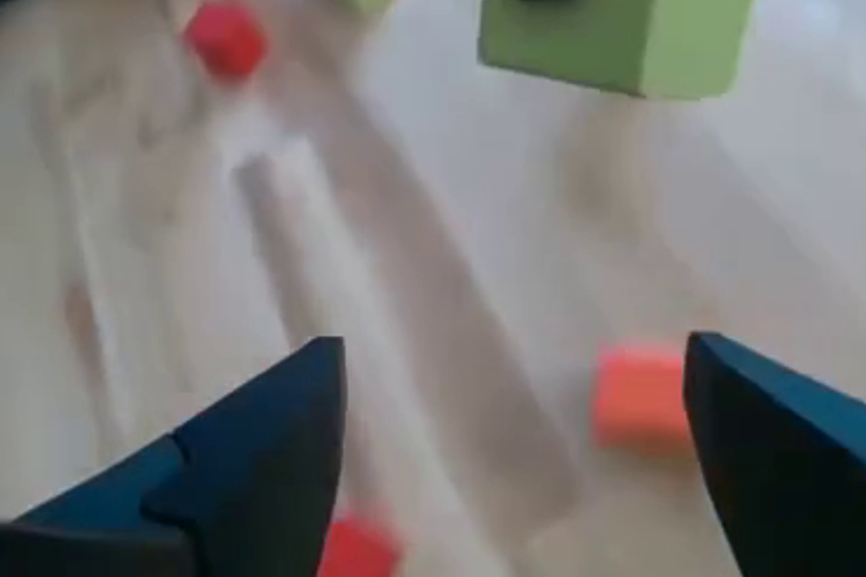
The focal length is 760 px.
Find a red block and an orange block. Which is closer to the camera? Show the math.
Red block: pixel (222, 31), depth ≈ 41.2 cm
Orange block: pixel (638, 388), depth ≈ 27.8 cm
Comparison: 27.8 < 41.2
Closer: orange block
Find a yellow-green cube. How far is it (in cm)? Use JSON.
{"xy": [638, 36], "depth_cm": 11.6}
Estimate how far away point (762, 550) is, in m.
0.09
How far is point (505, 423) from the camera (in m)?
0.31
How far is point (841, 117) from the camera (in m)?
0.35
